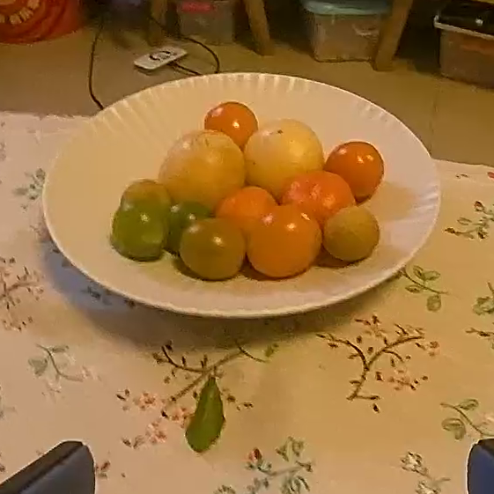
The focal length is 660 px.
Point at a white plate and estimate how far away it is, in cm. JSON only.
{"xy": [410, 202], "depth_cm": 33.8}
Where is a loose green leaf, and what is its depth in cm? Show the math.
Location: (208, 417)
Edge pixels: (194, 450), (220, 387)
Apparent size = √((220 − 194)² + (450 − 387)²) = 68 px
Actual size ≈ 3.1 cm
Distance = focal length × actual size / apparent size = 660 × 3.1 / 68 = 30.1 cm
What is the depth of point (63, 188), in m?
0.337
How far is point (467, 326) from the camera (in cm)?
31.6
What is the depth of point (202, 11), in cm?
116.2
